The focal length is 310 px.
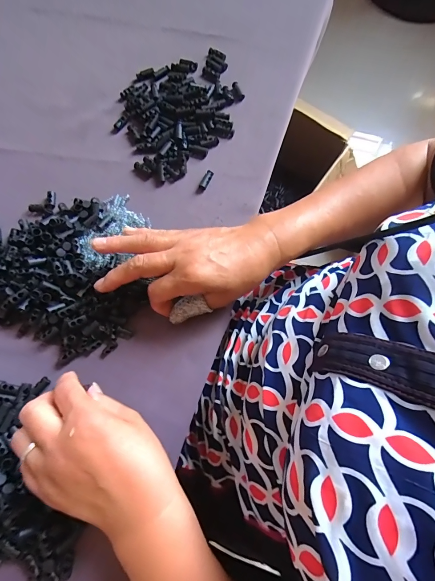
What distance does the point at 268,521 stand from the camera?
0.249m

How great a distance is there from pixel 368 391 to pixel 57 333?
0.930ft

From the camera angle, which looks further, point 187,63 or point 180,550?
point 187,63

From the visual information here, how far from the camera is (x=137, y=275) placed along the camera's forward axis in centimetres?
28.4

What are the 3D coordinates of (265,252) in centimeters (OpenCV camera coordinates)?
(4.4, -3.5, 28.7)

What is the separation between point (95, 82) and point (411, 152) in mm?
401

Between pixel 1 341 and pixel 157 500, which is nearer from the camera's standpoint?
pixel 157 500

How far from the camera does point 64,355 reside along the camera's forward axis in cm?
30.8

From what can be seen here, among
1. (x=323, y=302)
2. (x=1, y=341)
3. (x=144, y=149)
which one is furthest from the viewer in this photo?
(x=144, y=149)

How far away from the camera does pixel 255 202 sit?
1.183 feet

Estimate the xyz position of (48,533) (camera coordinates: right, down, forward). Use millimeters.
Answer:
(-142, 204, 260)

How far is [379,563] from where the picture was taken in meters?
0.143

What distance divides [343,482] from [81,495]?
0.575 ft

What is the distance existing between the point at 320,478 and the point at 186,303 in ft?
0.608

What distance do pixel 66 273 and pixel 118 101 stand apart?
0.806ft

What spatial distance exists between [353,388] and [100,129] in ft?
1.346

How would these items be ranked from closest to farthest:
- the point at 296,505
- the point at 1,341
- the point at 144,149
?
the point at 296,505 < the point at 1,341 < the point at 144,149

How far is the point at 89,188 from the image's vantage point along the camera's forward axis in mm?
373

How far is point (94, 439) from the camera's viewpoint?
21.6cm

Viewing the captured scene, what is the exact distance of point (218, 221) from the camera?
361 millimetres

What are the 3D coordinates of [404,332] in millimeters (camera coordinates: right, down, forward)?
(111, 25, 184)

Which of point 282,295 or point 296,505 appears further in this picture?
point 282,295

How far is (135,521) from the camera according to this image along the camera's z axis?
0.704 ft
